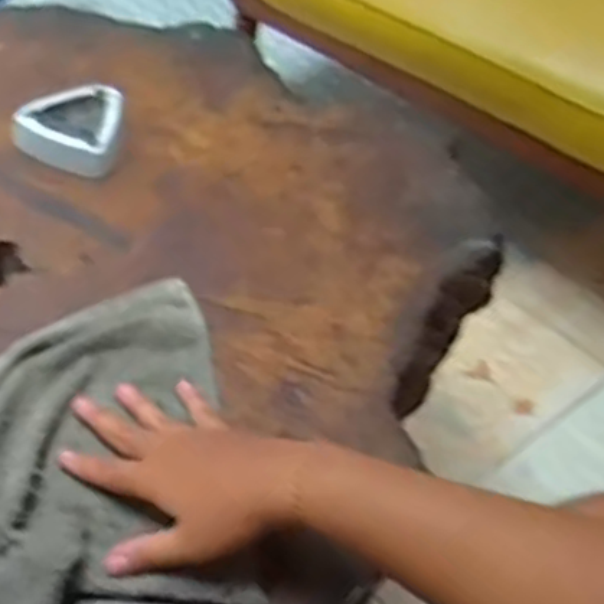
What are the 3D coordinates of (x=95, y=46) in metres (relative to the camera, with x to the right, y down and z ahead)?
(-0.241, -0.301, 1.008)

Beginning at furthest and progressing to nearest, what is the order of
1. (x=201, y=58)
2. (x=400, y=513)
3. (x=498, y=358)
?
(x=498, y=358) → (x=201, y=58) → (x=400, y=513)

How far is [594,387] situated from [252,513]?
2.779 feet

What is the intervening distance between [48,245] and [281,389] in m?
0.255

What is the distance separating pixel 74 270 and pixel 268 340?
7.31 inches

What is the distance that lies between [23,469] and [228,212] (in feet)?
1.066

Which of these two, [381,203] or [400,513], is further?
[381,203]

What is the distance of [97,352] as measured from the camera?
706 mm

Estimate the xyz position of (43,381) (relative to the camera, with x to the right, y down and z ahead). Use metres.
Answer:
(-0.202, 0.063, 0.689)

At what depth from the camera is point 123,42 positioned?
101.4 cm

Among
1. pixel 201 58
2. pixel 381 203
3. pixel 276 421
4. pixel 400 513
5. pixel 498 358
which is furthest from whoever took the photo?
pixel 498 358

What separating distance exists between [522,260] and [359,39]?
427 millimetres

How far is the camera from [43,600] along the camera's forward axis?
0.553 metres

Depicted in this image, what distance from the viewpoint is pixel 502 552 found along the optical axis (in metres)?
0.511

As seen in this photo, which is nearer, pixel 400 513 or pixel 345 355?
pixel 400 513

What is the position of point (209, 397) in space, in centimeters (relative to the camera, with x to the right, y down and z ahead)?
(-7.3, 7.3, 70.6)

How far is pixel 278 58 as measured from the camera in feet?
6.194

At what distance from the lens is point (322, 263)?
82.5 cm

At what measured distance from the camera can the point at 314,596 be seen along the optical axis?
67.0cm

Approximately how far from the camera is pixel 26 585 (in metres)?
0.555

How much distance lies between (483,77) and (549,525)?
88.9cm

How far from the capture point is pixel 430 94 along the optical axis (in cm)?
136.6

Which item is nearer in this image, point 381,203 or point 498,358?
point 381,203
